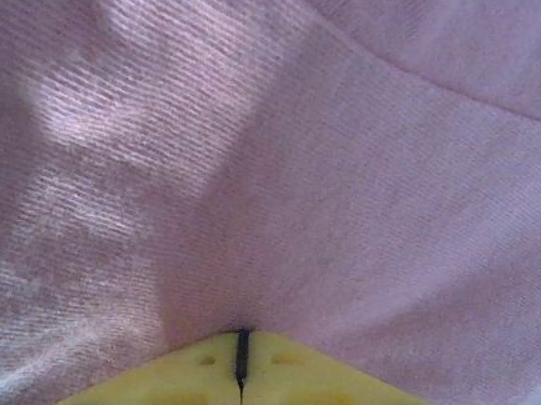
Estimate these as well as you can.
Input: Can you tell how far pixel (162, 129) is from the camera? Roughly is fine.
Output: 0.07 m.
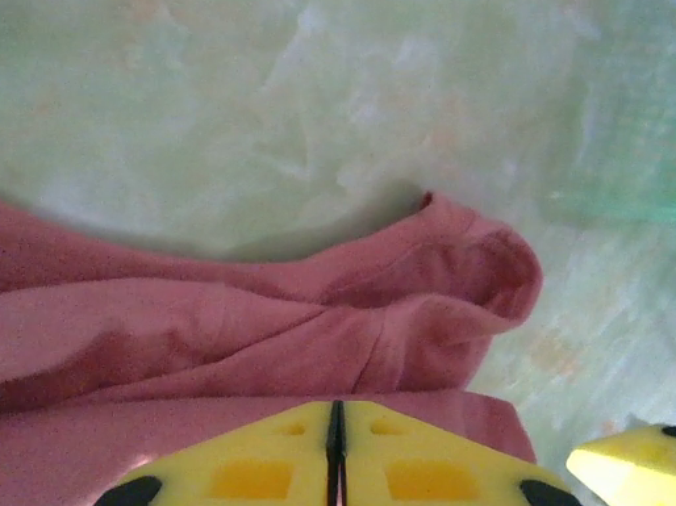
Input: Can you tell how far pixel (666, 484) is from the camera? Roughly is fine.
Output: 0.20 m.
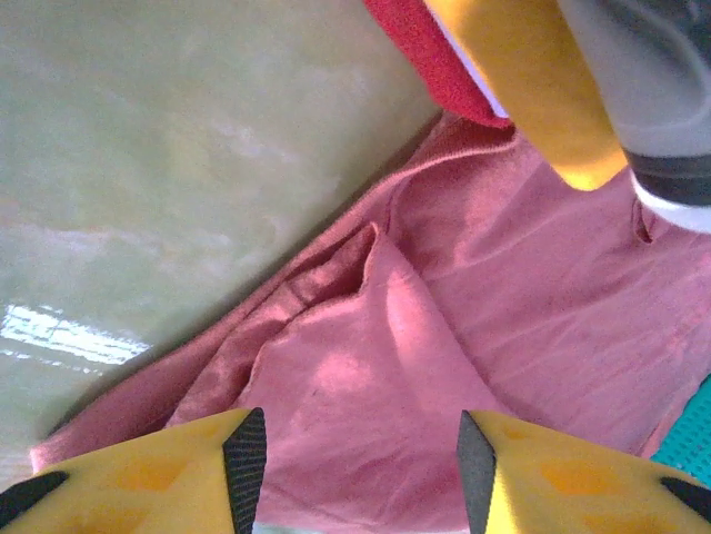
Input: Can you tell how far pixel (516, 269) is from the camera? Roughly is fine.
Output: 0.23 m.
